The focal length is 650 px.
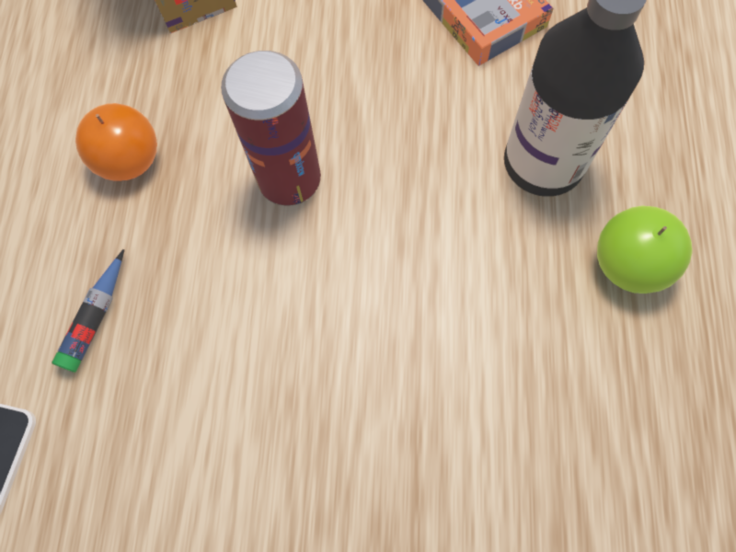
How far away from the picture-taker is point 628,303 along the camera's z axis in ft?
1.64

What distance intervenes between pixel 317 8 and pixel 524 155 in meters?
0.25

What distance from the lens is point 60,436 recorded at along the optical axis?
0.48 metres

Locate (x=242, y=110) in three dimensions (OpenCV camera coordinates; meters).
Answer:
(-0.080, -0.105, 0.414)

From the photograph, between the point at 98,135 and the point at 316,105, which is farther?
the point at 316,105

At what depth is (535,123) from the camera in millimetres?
457

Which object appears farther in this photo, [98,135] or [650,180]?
[650,180]

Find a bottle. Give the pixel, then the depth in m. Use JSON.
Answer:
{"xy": [574, 96], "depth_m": 0.410}

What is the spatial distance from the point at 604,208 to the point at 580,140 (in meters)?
0.10

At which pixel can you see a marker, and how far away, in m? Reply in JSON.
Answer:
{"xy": [87, 319], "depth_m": 0.490}

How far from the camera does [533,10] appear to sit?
56.6 centimetres

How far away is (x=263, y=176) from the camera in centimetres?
49.0

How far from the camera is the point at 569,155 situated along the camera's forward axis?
472 millimetres

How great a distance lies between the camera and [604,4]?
0.37m

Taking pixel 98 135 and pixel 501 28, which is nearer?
pixel 98 135

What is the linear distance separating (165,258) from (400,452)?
0.24 metres

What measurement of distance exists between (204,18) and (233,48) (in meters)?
0.04

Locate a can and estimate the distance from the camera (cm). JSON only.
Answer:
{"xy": [273, 125], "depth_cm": 42.3}

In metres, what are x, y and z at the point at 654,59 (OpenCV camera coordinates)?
(0.253, -0.191, 0.575)

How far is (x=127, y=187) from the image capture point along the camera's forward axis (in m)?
0.55
